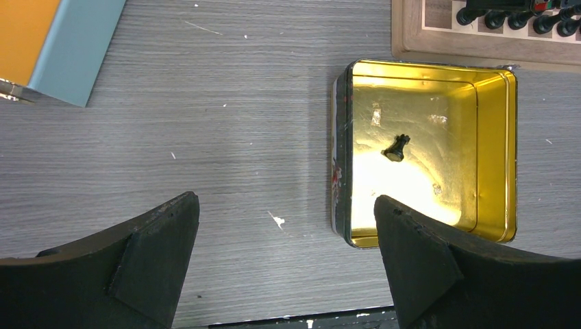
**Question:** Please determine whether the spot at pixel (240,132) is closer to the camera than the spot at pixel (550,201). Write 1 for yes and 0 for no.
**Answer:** 1

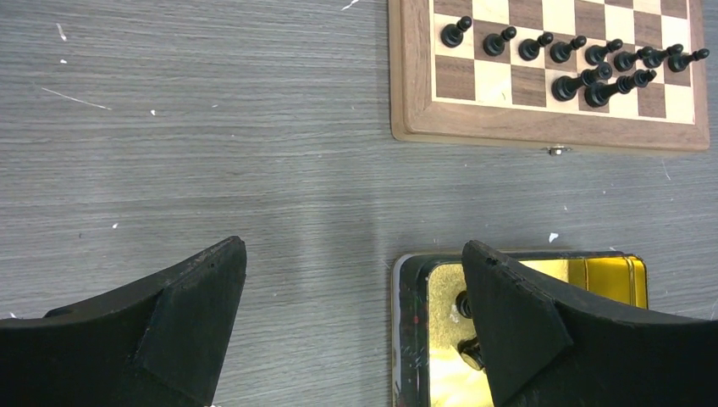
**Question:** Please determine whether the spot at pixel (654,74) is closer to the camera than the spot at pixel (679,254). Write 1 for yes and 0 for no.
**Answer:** 1

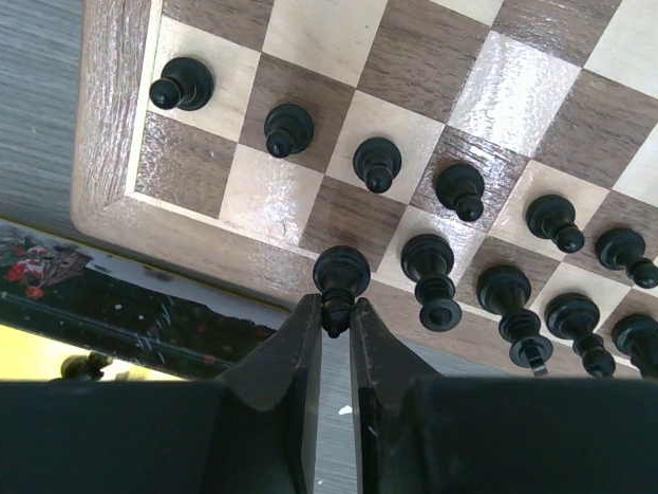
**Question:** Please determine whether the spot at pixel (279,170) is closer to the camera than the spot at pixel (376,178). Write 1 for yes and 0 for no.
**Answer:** 0

